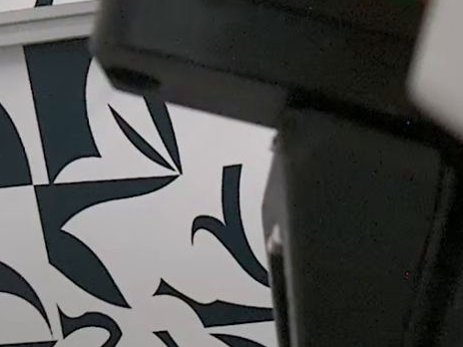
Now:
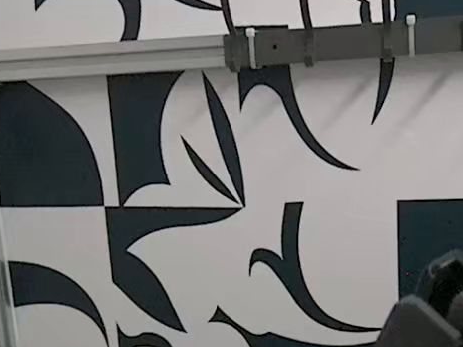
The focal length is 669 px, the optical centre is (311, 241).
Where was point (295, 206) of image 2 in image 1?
[233, 169]
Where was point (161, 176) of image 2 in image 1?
[90, 149]
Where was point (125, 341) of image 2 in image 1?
[68, 323]
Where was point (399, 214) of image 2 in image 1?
hidden
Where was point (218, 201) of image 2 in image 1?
[152, 170]
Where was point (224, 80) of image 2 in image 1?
hidden
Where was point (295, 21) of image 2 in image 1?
out of view
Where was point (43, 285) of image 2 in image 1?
out of view
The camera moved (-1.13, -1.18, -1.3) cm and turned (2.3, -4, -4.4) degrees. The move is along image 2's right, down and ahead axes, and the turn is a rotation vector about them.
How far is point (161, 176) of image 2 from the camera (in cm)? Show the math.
Match in image 1: (90, 149)
Lens distortion: small, but non-square pixels can throw off triangulation
Depth by eye ≈ 72.9 cm
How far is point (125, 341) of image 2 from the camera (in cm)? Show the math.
Match in image 1: (68, 323)
Lens distortion: small, but non-square pixels can throw off triangulation
Depth by eye ≈ 77.6 cm
